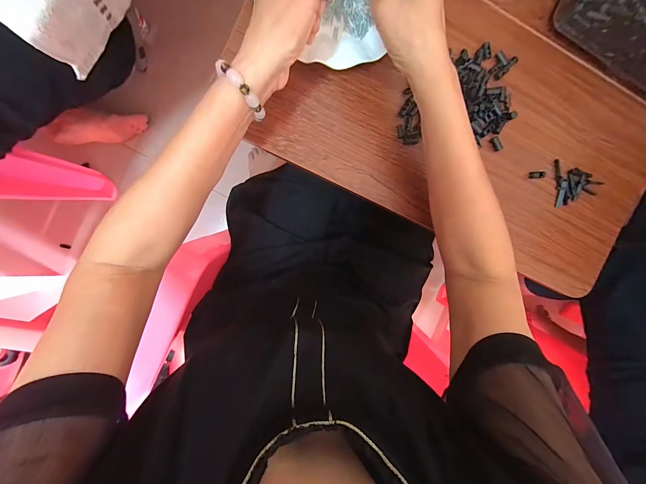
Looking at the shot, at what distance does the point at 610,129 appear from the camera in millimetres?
375

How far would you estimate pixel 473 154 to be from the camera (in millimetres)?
269

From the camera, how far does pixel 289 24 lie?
0.222m

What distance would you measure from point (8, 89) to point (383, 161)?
0.556 meters

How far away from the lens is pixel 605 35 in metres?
0.326

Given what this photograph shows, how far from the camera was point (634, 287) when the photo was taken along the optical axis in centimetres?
46.7

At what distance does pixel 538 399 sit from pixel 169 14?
1068 millimetres

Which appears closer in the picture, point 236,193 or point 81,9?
point 81,9

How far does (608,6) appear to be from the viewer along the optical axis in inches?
12.08

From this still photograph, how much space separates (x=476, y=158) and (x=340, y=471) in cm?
27.9

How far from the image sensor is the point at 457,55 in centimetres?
34.8

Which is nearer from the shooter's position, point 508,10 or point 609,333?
point 508,10

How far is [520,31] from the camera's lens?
1.152 ft

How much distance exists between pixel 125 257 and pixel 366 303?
1.034 feet

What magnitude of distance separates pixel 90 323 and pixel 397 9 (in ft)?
1.149

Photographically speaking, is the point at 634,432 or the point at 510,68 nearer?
the point at 510,68

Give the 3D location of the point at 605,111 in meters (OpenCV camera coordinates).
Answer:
(0.371, -0.171, 0.370)

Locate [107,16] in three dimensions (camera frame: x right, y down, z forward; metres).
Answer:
(-0.301, -0.315, 0.394)

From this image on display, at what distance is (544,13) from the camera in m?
0.354

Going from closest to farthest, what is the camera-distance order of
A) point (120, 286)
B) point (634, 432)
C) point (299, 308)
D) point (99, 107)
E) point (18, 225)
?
1. point (120, 286)
2. point (299, 308)
3. point (634, 432)
4. point (99, 107)
5. point (18, 225)

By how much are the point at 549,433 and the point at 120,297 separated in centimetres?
32.2

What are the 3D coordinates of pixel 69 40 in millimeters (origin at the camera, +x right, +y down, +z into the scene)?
(-326, -259, 363)

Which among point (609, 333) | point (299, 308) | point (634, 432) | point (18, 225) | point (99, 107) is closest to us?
point (299, 308)
